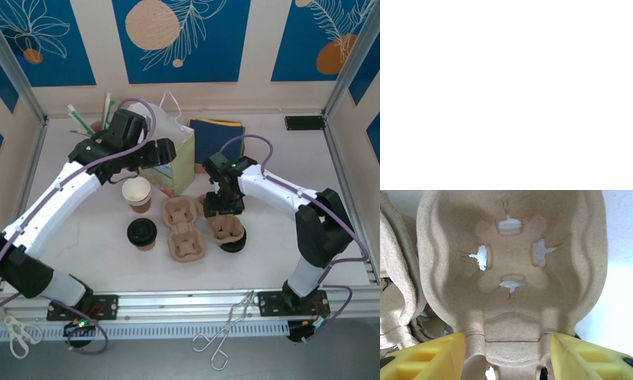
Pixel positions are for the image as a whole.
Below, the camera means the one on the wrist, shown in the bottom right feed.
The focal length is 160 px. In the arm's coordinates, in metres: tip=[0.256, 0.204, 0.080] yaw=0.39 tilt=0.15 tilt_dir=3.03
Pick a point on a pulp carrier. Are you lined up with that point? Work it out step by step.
Pulp carrier: pixel (510, 265)
Going straight down, the gripper lands at: (508, 340)
Gap right in the picture ≈ -0.004 m
Gap up in the picture ≈ 0.032 m
Picture right, in the arm's axes = (cos(yaw), sin(yaw)) = (cos(0.39), sin(0.39)) = (0.925, 0.380)
Picture up, in the arm's axes = (-sin(yaw), cos(yaw)) = (-0.380, 0.925)
Move = gap right × picture right + gap up × picture up = -0.004 × (0.925, 0.380) + 0.032 × (-0.380, 0.925) = (-0.016, 0.028) m
Target = tip + move = (0.256, 0.204) + (-0.016, 0.028) = (0.240, 0.232) m
Distance to move = √((-0.016)² + 0.028²) = 0.032 m
Lined up (within 0.02 m)? 0.032 ≥ 0.02, so no
